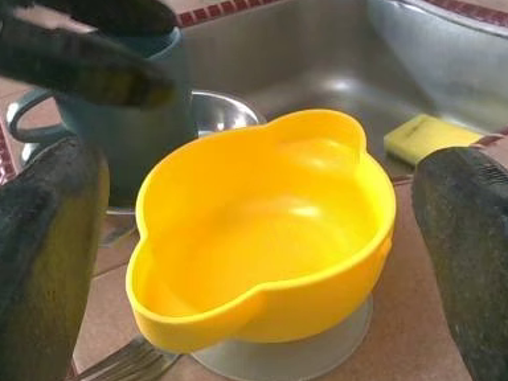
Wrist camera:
Input: Quick one: is the yellow bowl near [265, 237] under 250 mm wide? (Y/N)
Output: Y.
